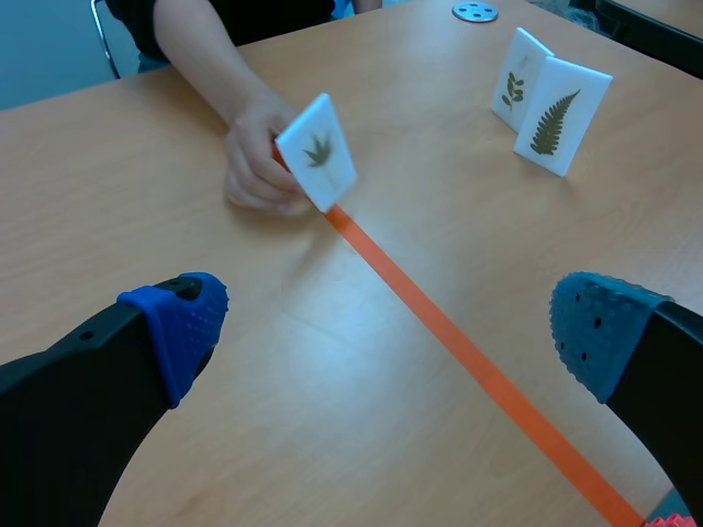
- Leave the rightmost of the two items and take the other. Which one gets taken, the fern card at (569, 90) or the white card at (313, 148)?
A) the white card B) the fern card
- A
- Which way should I push the white card at (313, 148) to get it farther from the fern card at (569, 90): left or right, from the camera's view?
A) right B) left
- B
